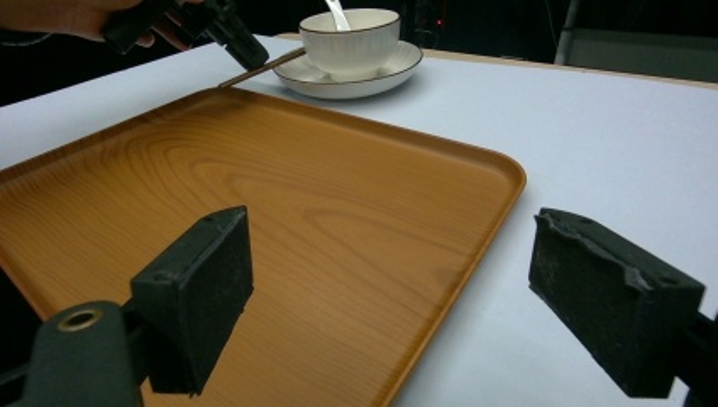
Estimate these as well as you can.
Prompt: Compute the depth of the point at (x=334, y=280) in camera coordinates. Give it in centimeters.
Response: About 20.4 cm.

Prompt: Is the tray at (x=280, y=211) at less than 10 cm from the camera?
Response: No.

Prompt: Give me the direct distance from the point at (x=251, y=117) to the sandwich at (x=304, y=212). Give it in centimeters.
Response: I can't answer that: there isn't a sandwich in the photo.

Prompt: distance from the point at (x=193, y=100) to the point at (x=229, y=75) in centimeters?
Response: About 11.3 cm.

